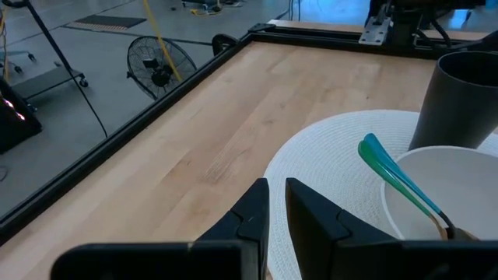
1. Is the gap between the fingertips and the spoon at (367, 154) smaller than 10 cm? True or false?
false
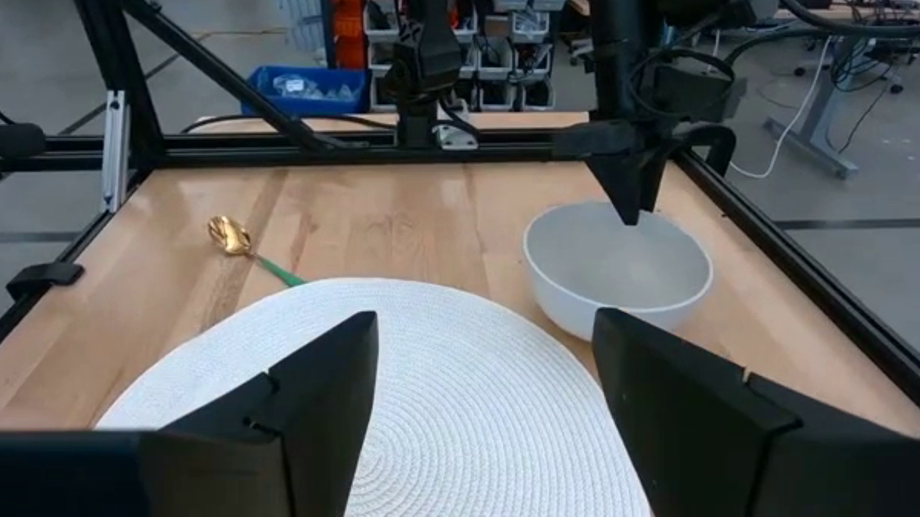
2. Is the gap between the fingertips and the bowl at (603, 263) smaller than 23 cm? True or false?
false
